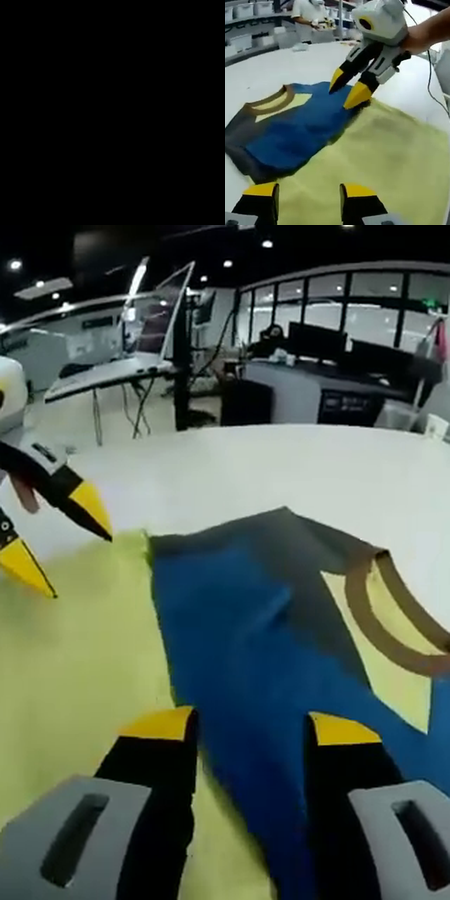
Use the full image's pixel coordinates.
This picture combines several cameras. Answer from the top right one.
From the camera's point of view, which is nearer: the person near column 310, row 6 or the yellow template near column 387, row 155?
the yellow template
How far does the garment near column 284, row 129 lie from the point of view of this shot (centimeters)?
approximately 21.5cm
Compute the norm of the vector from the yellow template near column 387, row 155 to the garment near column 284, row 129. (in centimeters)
approximately 17.6cm
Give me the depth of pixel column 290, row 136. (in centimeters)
approximately 20.7cm
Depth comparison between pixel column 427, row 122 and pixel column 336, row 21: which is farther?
pixel column 336, row 21
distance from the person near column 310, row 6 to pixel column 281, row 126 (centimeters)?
approximately 163.6cm
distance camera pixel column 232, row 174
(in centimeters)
approximately 14.0cm
